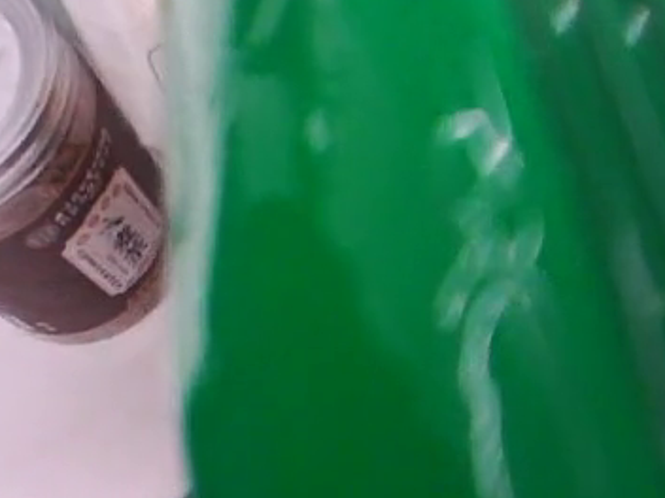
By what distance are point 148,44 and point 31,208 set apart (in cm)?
5.3

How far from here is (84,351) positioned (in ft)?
1.09

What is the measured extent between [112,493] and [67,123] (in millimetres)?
135

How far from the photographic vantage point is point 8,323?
33.9 cm

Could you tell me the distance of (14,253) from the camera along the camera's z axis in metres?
0.26

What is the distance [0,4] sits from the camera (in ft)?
0.78

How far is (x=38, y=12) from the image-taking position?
0.781 feet

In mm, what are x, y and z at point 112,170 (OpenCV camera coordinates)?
(-63, -23, 267)

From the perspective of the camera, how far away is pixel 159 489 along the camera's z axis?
312mm

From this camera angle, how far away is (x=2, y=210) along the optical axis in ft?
0.78

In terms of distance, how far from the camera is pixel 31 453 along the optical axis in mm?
321

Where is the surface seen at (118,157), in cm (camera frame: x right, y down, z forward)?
(-6.2, -2.7, 26.9)

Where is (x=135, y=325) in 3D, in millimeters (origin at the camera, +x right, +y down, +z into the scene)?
(-70, 27, 333)

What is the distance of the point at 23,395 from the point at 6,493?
3.3 cm

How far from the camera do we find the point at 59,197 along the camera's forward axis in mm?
249
